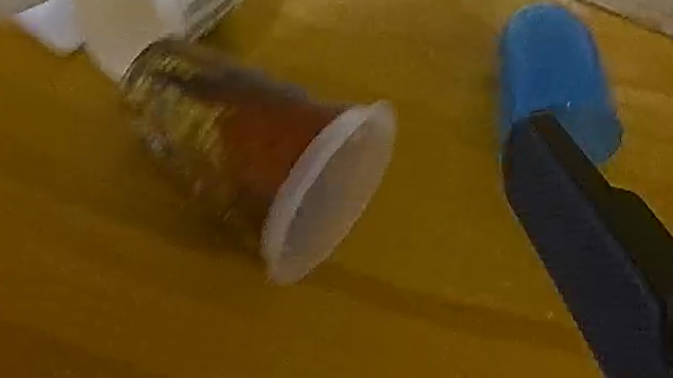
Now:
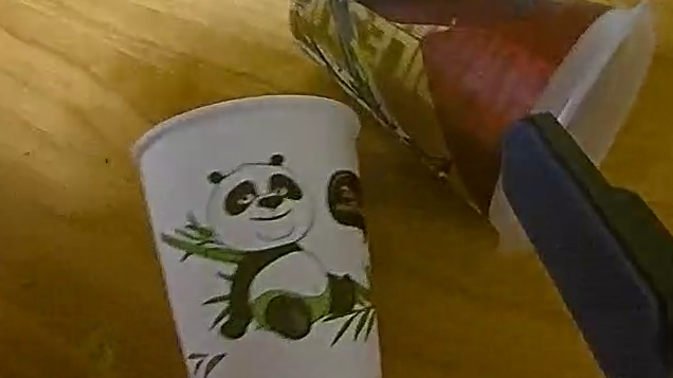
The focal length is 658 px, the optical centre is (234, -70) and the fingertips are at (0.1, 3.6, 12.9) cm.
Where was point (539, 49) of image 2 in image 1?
[294, 130]
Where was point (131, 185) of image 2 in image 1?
out of view
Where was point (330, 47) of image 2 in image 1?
[147, 121]
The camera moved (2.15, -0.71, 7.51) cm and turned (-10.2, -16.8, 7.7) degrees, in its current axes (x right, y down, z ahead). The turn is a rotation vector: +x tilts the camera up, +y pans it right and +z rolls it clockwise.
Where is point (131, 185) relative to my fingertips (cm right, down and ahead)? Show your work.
Match in image 1: out of view, so can't triangulate
Depth by eye ≈ 23.3 cm
Right of the camera ≈ -3.9 cm
Down from the camera ≈ 9.6 cm
From the fingertips = (right, down, depth) - fingertips = (-3.9, 9.6, 23.3) - (0.1, 3.6, 12.9) = (-4.0, 6.0, 10.4) cm
Would closing now pinch that exact spot? no
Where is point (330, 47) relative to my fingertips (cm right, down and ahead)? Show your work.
Match in image 1: (147, 121)
Lens distortion: too large to triangulate
Depth by eye ≈ 21.7 cm
Right of the camera = (x - centre x) · depth / focal length = (330 - 234) · 21.7 / 658 = 3.2 cm
Down from the camera = (y - centre y) · depth / focal length = (47 - (-70)) · 21.7 / 658 = 3.9 cm
From the fingertips = (right, down, depth) - fingertips = (3.2, 3.9, 21.7) - (0.1, 3.6, 12.9) = (3.1, 0.3, 8.8) cm
Would closing now pinch that exact spot? no
